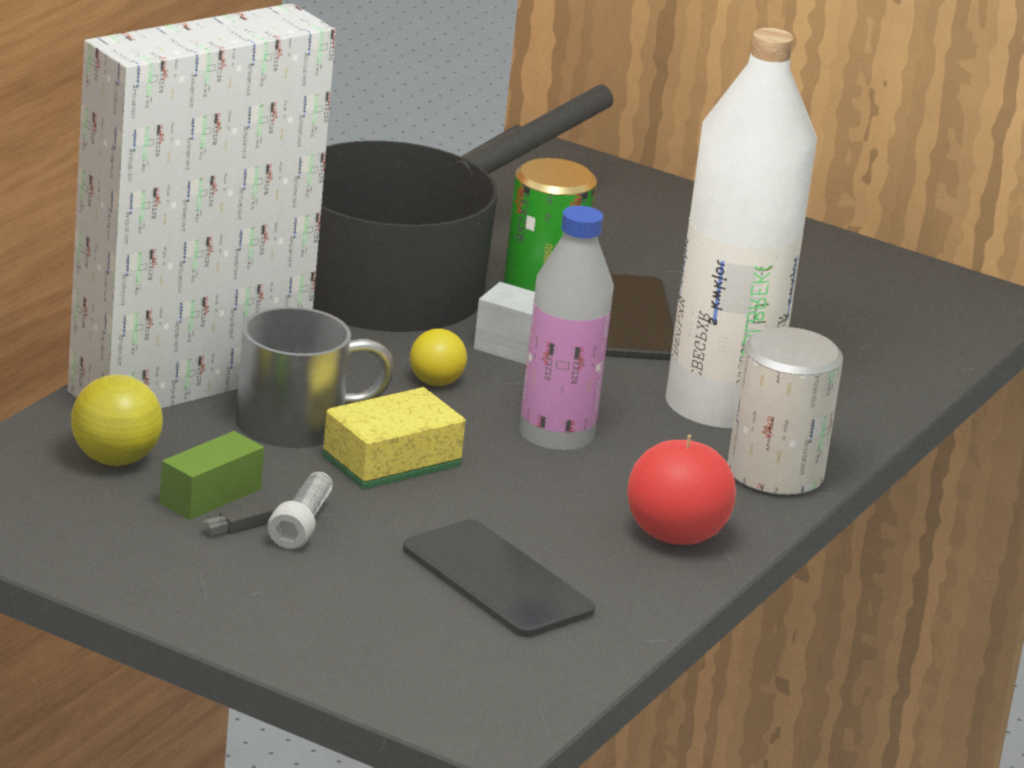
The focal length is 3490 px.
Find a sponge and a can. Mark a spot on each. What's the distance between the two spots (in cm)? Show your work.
Sponge: pixel (393, 438), depth ~ 256.6 cm
Can: pixel (784, 411), depth ~ 259.1 cm
Offset in the image plane ~ 29.0 cm
Depth offset = 259.1 - 256.6 = 2.5 cm
Straight-line distance = sqrt(offset in the image plane**2 + depth offset**2) = sqrt(29.0**2 + 2.5**2) = 29.1 cm
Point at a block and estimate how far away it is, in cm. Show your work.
Location: (211, 475)
Edges: (160, 497), (263, 453)
Size in pixels = sqrt((263 - 160)**2 + (497 - 453)**2) = 112 px
True size ~ 8.2 cm
Depth = focal length * true size / size in pixels = 3490 * 8.2 / 112 = 255.5 cm
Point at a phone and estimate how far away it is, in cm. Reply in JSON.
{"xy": [639, 319], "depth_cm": 285.9}
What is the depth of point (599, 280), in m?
2.608
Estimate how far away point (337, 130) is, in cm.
545.7
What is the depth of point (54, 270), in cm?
312.8
